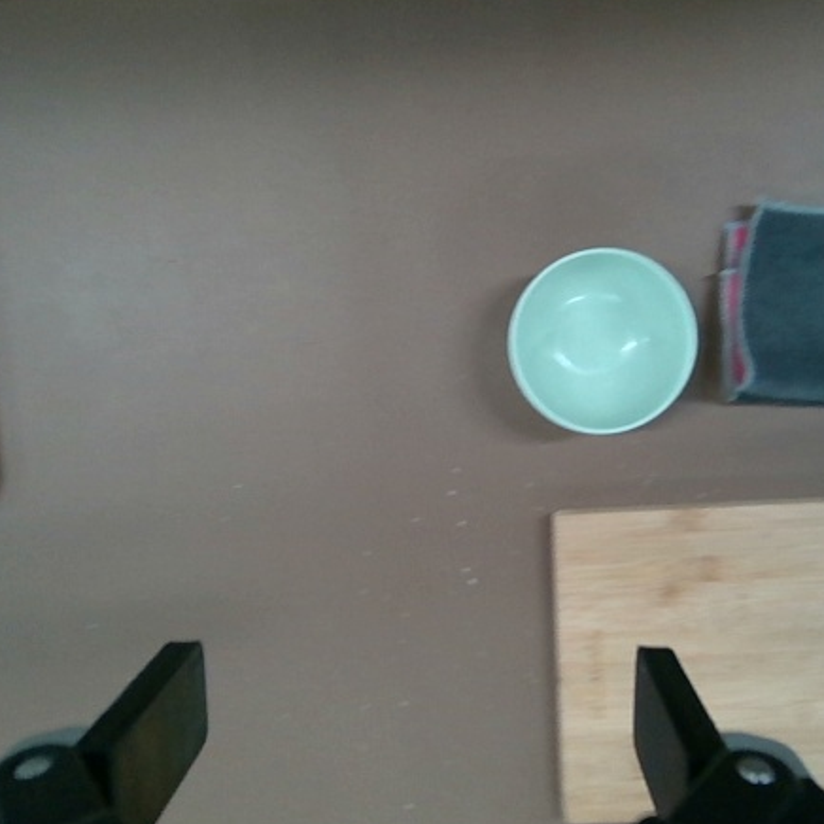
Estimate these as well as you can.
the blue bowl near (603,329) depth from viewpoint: 50.9 cm
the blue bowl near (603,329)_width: 12.0 cm
